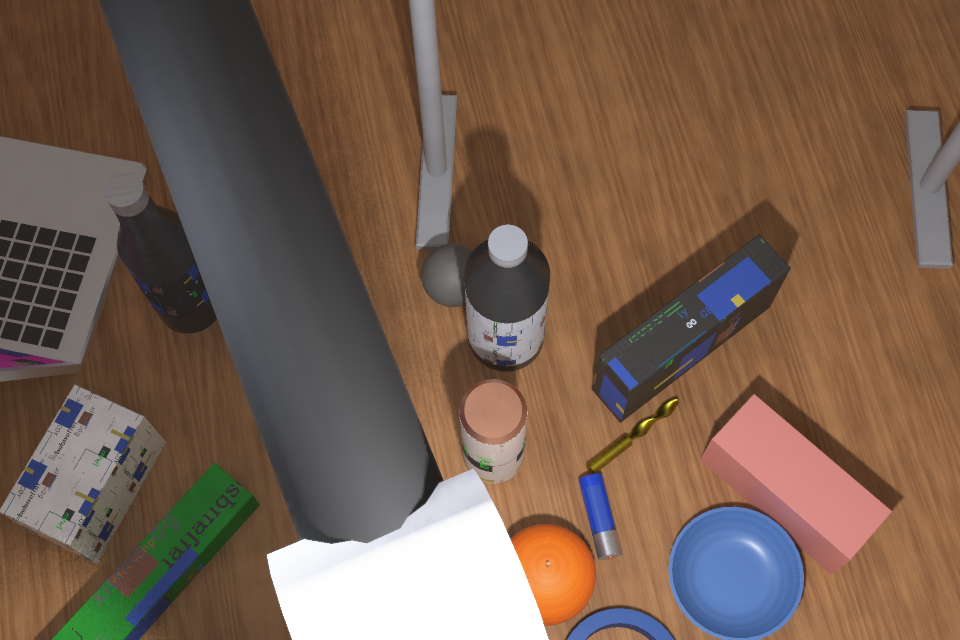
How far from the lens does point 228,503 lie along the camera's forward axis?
109.4 cm

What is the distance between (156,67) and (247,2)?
0.061 meters

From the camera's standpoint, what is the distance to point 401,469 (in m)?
0.569

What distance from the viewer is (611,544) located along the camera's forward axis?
1.094 metres

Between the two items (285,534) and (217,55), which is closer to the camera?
(217,55)

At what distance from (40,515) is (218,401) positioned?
18.6cm

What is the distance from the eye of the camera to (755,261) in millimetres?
1107

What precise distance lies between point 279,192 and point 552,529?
1.754ft

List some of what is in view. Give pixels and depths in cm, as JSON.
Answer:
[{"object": "bottle", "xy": [506, 299], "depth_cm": 102.9}]

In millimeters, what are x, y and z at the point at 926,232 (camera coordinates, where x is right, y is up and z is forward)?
(408, 80, 1202)

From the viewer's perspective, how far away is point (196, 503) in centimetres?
109.5

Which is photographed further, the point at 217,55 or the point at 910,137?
the point at 910,137

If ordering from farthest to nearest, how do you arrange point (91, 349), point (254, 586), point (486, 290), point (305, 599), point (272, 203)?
1. point (91, 349)
2. point (254, 586)
3. point (486, 290)
4. point (272, 203)
5. point (305, 599)

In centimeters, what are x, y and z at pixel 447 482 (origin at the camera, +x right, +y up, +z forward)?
(-1.4, -7.2, 58.1)

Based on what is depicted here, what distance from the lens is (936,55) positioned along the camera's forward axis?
1.283 meters

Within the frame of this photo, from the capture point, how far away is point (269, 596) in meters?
1.103

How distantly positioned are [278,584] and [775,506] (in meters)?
0.627

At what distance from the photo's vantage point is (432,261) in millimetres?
1155
